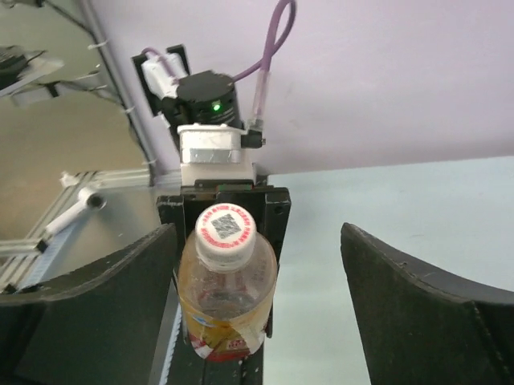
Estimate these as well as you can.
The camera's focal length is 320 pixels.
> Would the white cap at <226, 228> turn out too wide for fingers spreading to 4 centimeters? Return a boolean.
False
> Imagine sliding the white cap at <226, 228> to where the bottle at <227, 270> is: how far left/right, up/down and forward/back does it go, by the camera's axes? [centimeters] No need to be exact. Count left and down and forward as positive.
(+0, +2, +1)
